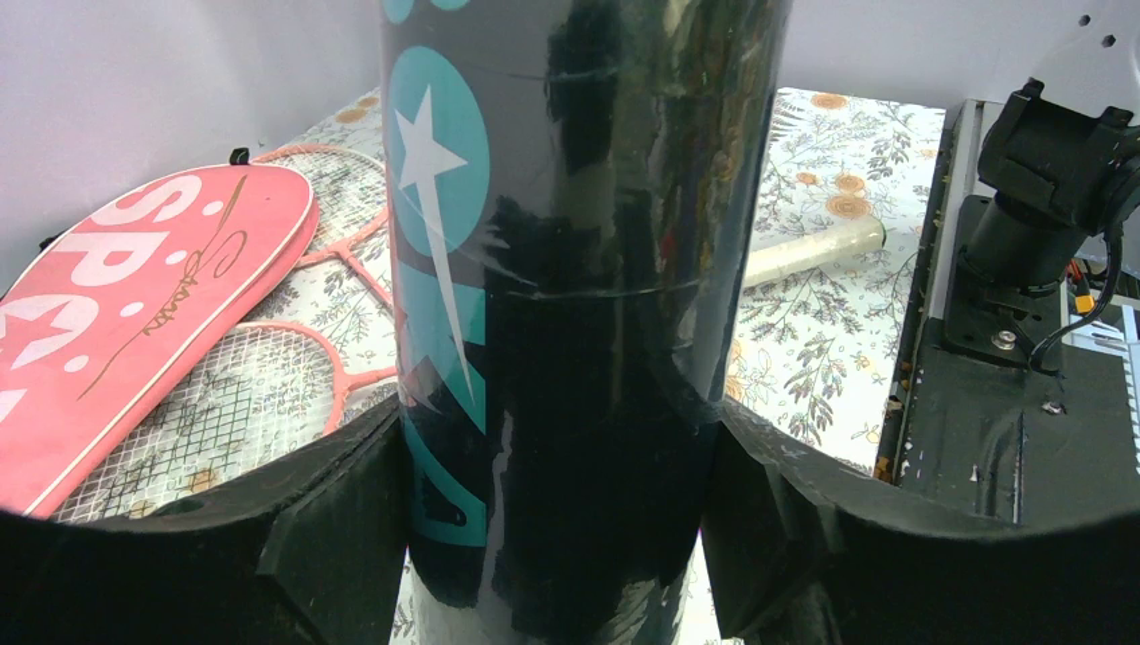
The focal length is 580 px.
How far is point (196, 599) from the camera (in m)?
0.06
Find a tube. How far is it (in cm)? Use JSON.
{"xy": [576, 108], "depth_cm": 7.3}
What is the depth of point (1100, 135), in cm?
32.5
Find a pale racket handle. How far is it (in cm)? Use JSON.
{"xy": [852, 238], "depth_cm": 45.6}
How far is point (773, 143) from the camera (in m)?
0.62
